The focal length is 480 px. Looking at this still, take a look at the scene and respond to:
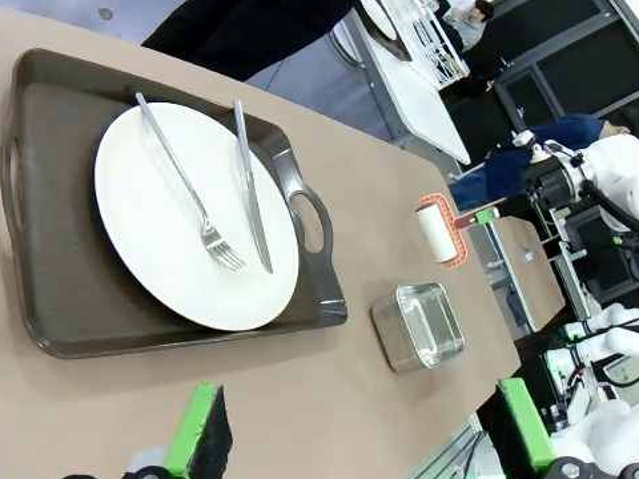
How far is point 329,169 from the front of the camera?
2.536ft

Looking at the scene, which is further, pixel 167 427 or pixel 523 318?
pixel 523 318

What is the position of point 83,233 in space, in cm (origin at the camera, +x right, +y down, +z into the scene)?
(-19.9, -0.7, 37.4)

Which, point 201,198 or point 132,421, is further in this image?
point 201,198

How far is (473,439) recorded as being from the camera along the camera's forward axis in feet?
3.496

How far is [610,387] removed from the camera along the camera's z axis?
2669 millimetres

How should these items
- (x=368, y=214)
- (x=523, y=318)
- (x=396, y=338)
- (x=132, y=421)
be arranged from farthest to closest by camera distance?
(x=523, y=318) → (x=368, y=214) → (x=396, y=338) → (x=132, y=421)

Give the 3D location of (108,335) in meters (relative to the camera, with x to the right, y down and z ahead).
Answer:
(-0.169, 0.075, 0.355)

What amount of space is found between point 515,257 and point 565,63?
287.1cm

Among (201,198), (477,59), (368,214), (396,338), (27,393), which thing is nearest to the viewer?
(27,393)

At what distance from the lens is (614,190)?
71.9 centimetres

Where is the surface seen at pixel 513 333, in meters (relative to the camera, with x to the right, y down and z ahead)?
(0.897, 0.434, 2.092)

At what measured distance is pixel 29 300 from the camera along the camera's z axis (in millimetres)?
305

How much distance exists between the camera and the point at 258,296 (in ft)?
1.604

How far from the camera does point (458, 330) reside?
2.530ft

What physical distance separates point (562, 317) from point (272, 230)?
2690mm

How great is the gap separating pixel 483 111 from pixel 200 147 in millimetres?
4582

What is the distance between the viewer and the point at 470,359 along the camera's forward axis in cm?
89.7

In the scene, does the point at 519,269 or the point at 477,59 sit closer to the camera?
the point at 519,269

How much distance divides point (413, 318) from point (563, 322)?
7.973 feet

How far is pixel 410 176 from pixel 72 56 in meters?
0.789

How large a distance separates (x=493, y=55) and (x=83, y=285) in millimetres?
4832

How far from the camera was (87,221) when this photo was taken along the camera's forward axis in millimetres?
382
